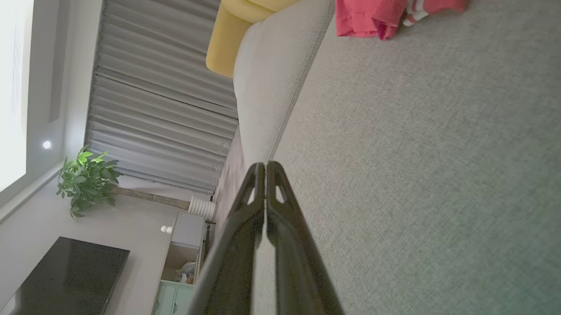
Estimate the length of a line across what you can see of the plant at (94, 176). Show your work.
True size ≈ 69.5 cm
Edge pixels: (57, 191), (115, 169)
Size in the image = √((115 - 57)² + (191 - 169)²) = 62 px
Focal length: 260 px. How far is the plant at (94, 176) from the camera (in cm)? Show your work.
Distance from the camera = focal length · true size / size in the image = 260 · 69.5 / 62 = 291.5 cm
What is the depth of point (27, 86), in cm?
270.4
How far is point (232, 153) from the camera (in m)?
3.641
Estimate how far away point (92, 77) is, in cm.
345.2
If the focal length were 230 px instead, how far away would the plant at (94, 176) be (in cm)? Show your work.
Distance from the camera = focal length · true size / size in the image = 230 · 69.5 / 62 = 257.8 cm
